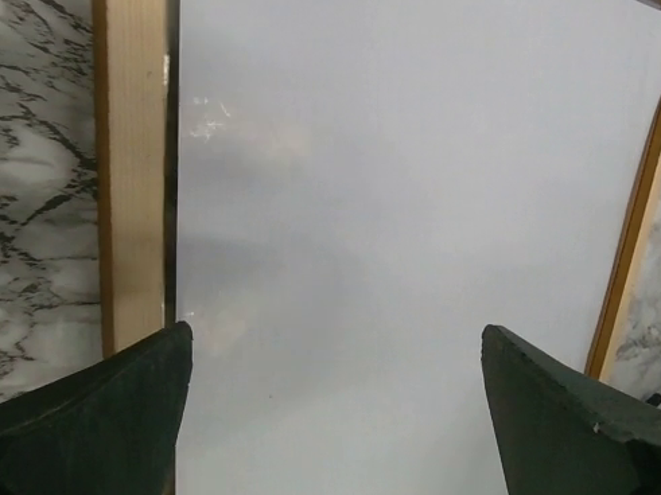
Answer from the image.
[request] Robot, is the white sheet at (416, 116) under 5.9 cm from your finger tips? True or false?
[reply] False
